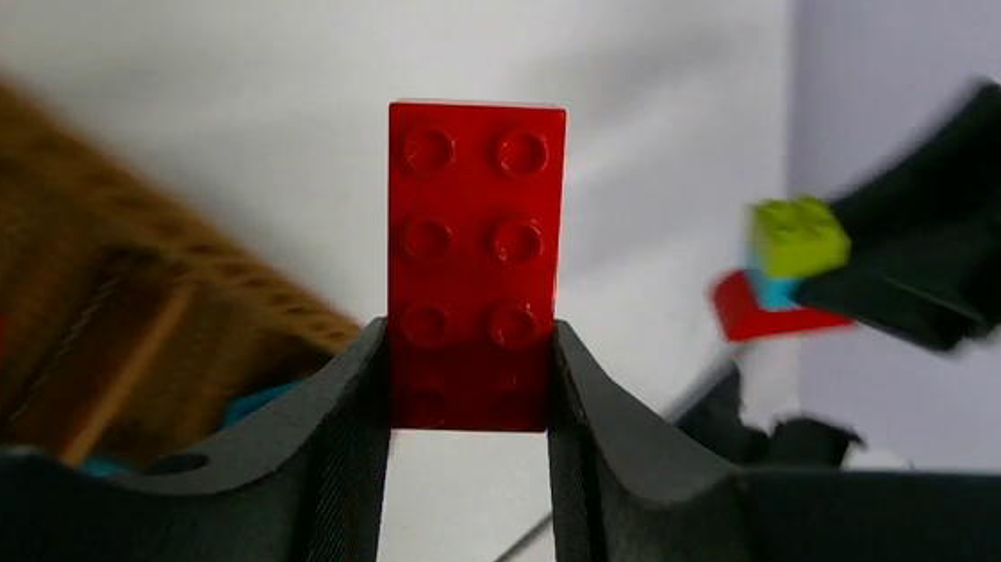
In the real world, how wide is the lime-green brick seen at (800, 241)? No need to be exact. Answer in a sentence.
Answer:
The lime-green brick seen at (800, 241) is roughly 4 centimetres across.
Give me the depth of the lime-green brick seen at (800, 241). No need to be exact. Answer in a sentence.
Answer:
The lime-green brick seen at (800, 241) has a depth from the camera of 30 centimetres.
